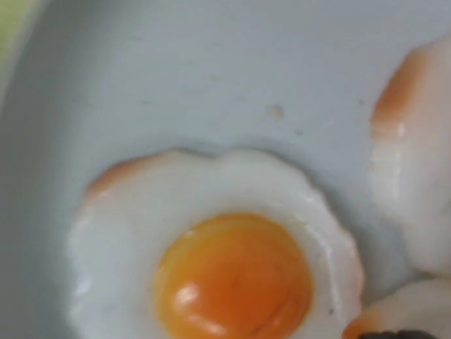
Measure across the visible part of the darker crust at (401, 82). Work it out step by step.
True span ≈ 2.0 cm
Opposite edges: (380, 141), (414, 49)
Span in the image = √((414 - 380)² + (141 - 49)²) = 98 px
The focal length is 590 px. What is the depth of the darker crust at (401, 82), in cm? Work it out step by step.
Depth = focal length · true span / span in the image = 590 · 2.0 / 98 = 12.0 cm
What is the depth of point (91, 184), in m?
0.129
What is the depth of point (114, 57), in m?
0.121
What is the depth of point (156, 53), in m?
0.123
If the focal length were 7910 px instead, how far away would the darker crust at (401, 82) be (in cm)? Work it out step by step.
Depth = focal length · true span / span in the image = 7910 · 2.0 / 98 = 161.4 cm
